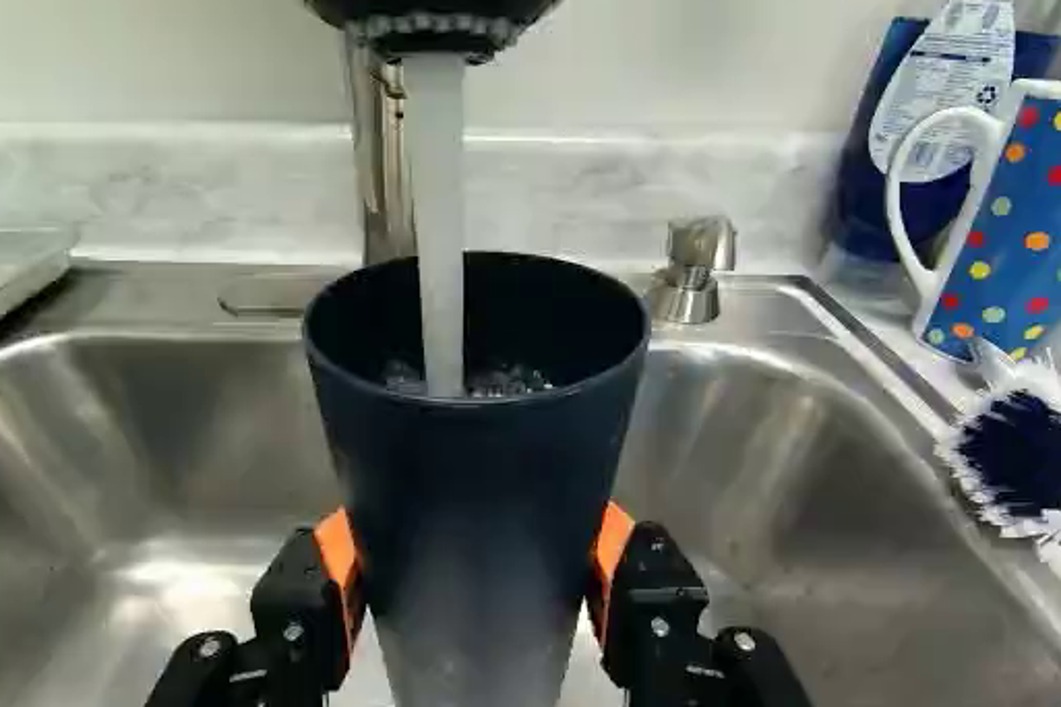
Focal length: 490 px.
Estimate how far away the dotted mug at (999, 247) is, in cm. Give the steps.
Physical span ≈ 13.1 cm
Edge pixels: (999, 108), (999, 348)
Span in pixels = 348 − 108 = 240 px
Depth = focal length × physical span ÷ span in pixels = 490 × 13.1 ÷ 240 = 26.7 cm
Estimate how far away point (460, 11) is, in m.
0.082
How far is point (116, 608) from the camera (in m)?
0.369
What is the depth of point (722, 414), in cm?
32.1
